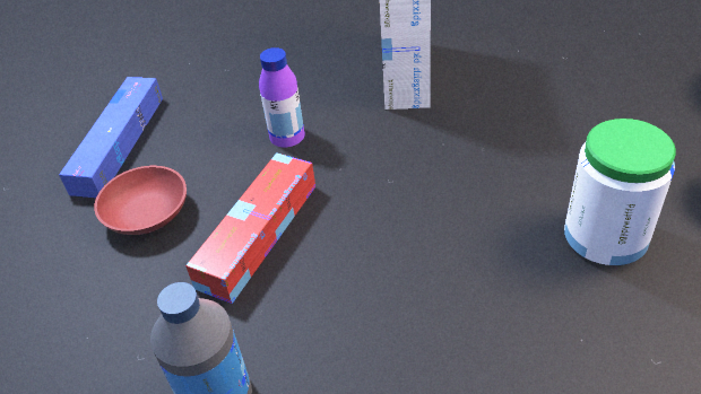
Input: Give me the depth of the box at pixel [405, 2]. [centimeters] Roughly is fine. Don't use digits.
Output: Eighty centimetres
Input: camera to point [210, 371] distance pls
[centimeters] Roughly is fine. Don't use digits.
Output: Fifty-six centimetres
Input: How far is the bottle at pixel [200, 357] from where the picture was taken? [centimeters] Roughly is fine. Don't use digits.
Output: Fifty-four centimetres
Input: Looking at this photo, what's the depth of point [154, 216]? [centimeters] Roughly is fine. Don't use digits.
Output: Eighty centimetres
